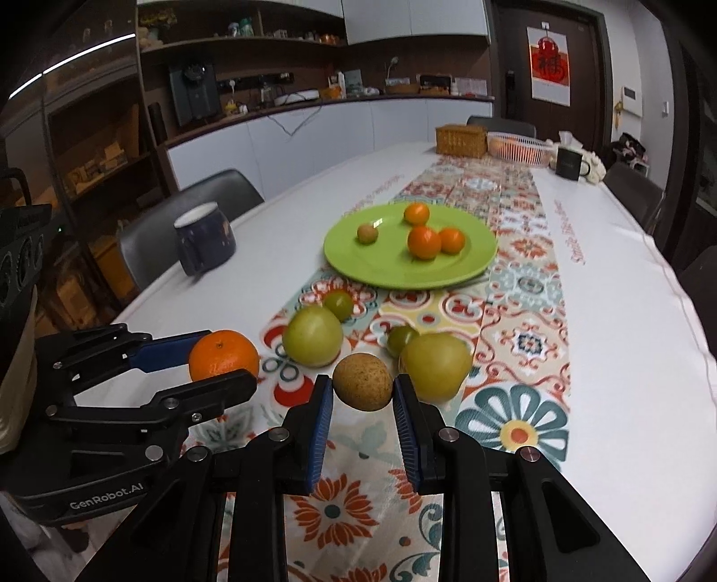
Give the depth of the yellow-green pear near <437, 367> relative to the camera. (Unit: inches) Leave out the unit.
6.5

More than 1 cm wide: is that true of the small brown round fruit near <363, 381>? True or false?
true

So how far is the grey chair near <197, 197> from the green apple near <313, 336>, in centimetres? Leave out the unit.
51.2

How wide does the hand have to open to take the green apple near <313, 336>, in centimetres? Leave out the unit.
4.4

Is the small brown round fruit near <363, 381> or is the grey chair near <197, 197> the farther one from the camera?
grey chair

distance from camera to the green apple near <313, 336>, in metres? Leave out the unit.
0.199

